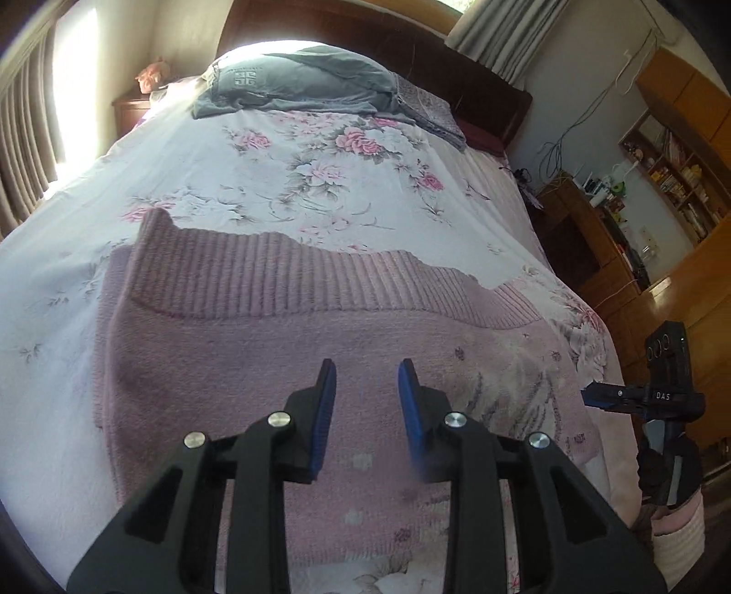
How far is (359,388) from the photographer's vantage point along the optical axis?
172 millimetres

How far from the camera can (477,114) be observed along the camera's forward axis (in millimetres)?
1309

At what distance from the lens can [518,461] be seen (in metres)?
0.062

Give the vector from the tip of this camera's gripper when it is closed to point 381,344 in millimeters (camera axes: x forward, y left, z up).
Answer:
(59, -10, 4)

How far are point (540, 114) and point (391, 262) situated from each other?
2.054 metres

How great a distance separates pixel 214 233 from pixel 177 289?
57 mm

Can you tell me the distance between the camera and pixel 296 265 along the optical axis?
0.210 metres

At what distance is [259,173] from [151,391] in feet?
1.849

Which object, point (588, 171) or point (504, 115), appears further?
point (588, 171)

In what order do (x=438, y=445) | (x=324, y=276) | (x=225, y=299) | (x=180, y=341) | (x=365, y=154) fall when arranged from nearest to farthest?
(x=438, y=445) < (x=180, y=341) < (x=225, y=299) < (x=324, y=276) < (x=365, y=154)

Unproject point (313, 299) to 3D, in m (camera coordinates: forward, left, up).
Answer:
(0.198, 0.038, 0.000)

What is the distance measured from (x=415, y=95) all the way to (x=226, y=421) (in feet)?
4.893

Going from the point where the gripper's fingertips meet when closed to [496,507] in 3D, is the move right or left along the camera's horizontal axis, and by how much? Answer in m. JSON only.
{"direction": "right", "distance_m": 0.029}

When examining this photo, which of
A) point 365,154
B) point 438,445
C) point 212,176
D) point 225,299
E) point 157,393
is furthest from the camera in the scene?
point 365,154

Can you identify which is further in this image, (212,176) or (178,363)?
(212,176)

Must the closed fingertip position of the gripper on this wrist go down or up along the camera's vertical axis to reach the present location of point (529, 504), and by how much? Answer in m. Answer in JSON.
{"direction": "down", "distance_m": 0.017}

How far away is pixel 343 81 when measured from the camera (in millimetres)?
812

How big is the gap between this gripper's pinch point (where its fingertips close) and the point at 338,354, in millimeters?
54

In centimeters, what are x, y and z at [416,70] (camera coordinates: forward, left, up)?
(110.4, -26.3, 122.3)

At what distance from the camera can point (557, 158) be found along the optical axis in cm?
164.5

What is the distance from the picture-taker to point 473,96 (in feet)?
4.000

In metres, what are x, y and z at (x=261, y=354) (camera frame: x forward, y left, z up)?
(0.176, 0.070, -0.036)

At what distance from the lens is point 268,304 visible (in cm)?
19.1

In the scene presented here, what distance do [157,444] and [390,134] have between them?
0.971m

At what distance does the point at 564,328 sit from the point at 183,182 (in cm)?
77.0

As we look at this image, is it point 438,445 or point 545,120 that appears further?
point 545,120

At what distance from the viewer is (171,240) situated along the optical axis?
177 millimetres
